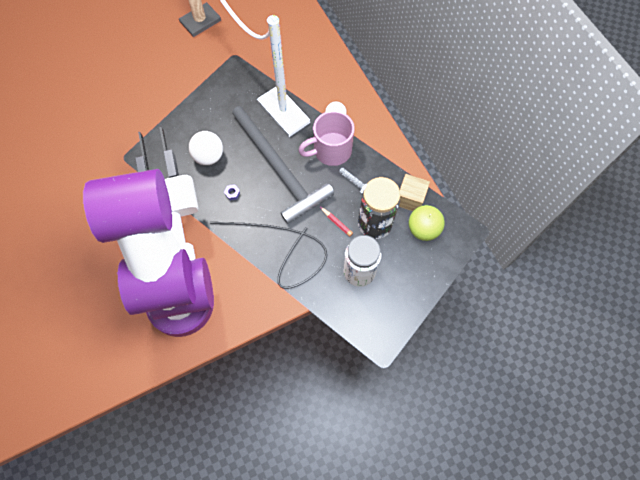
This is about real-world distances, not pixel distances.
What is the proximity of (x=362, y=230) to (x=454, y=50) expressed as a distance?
657 millimetres

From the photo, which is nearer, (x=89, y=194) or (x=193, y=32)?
(x=89, y=194)

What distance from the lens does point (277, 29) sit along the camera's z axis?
0.915 m

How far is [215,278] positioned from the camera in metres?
1.022

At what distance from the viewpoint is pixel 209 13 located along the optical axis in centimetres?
123.4

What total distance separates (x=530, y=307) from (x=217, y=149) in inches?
43.03

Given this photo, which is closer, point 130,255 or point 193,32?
point 130,255

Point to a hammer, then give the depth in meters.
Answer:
[283, 172], 1.074 meters

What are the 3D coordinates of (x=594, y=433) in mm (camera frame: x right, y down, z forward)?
(770, 542, 1515)

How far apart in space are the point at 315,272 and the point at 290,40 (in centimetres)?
55.6

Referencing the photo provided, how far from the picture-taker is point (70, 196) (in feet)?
3.560

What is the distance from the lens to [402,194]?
40.54 inches

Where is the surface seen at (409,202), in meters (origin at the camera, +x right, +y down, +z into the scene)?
(0.172, -0.072, 1.041)

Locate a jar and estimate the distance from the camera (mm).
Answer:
[378, 207], 922 mm

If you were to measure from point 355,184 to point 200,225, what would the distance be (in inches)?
12.50

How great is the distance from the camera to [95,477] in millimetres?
1479

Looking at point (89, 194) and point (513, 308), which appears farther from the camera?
point (513, 308)

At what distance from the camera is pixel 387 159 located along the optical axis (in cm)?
111.2

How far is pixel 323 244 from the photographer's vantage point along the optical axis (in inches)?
41.04
